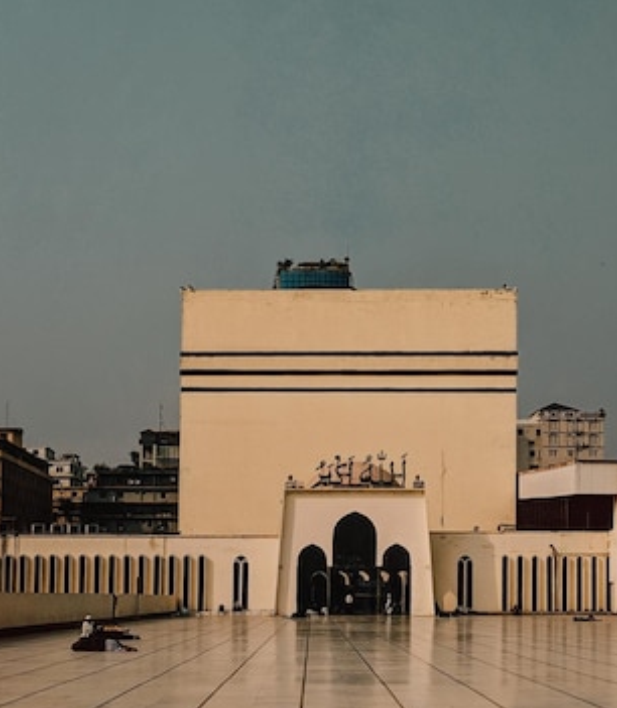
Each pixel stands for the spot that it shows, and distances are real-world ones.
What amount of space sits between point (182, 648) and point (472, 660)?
9.01 meters

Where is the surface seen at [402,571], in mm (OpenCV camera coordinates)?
(4949, 11508, 76927)

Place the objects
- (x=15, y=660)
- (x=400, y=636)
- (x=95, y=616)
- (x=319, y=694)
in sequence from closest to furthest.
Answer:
(x=319, y=694) < (x=15, y=660) < (x=400, y=636) < (x=95, y=616)

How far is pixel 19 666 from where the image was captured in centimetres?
2976

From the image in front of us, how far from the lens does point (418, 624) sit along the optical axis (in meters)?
62.0

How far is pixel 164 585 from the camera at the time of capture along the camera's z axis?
79.6 meters

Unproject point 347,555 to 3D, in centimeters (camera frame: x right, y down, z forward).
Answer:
(209, 1073, 7751)

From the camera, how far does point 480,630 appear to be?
180 ft

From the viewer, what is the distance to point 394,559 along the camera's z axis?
7714cm

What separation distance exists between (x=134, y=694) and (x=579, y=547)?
5922 centimetres

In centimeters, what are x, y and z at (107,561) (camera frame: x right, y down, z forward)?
(-1095, 1136, 7998)

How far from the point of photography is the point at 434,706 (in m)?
20.6

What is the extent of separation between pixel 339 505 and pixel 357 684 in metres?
52.6

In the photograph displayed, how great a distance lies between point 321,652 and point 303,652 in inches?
18.3

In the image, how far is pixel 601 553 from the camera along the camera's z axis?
259 ft

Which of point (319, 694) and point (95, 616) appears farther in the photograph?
point (95, 616)

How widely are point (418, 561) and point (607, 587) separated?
1074 centimetres

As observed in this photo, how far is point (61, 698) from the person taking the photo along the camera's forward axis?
71.2 feet

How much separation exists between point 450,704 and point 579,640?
25648mm

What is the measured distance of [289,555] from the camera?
77268 millimetres

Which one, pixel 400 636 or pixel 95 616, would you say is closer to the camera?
pixel 400 636

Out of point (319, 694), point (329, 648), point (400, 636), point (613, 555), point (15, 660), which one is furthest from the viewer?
point (613, 555)

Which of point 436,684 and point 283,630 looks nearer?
point 436,684
